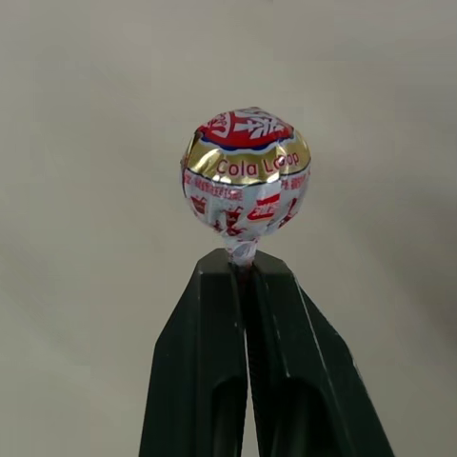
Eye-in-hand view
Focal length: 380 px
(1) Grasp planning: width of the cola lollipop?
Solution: 29 millimetres
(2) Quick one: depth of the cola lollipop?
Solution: 75 millimetres
